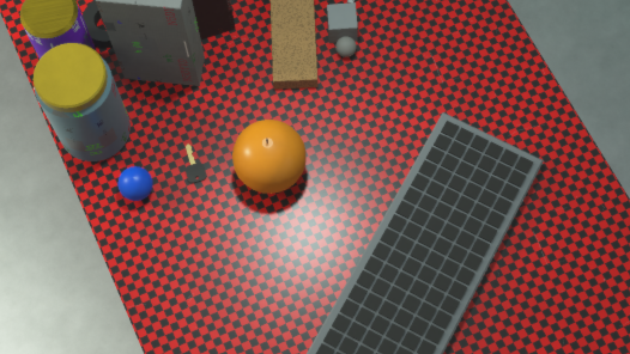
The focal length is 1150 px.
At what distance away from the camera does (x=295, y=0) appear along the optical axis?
4.621ft

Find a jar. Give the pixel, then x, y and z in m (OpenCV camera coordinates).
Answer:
(82, 102), at (-0.248, -0.080, 1.222)

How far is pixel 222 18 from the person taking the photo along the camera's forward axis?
138.6cm

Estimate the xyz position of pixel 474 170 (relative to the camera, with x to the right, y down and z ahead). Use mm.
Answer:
(184, -8, 1329)

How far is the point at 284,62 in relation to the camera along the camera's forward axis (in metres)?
1.377

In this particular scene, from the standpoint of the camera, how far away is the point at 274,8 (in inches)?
55.30

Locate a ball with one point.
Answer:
[135,183]

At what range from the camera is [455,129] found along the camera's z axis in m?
1.346

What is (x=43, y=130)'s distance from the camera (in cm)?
221.3

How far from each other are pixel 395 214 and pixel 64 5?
17.47 inches

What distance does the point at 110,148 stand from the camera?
1336 millimetres

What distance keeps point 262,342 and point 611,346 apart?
1.256 feet

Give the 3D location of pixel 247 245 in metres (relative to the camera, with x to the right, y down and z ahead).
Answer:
(-0.077, 0.079, 1.315)

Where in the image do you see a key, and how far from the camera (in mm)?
[194, 169], 1348 mm

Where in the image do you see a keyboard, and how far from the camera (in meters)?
[419, 273], 1.281 meters

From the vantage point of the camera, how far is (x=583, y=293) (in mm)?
1287
